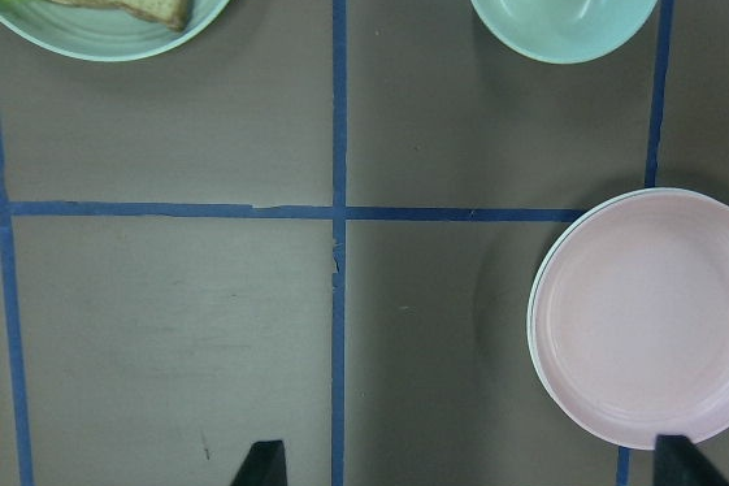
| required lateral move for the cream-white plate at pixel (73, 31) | left |
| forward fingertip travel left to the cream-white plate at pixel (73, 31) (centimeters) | 27.3 |
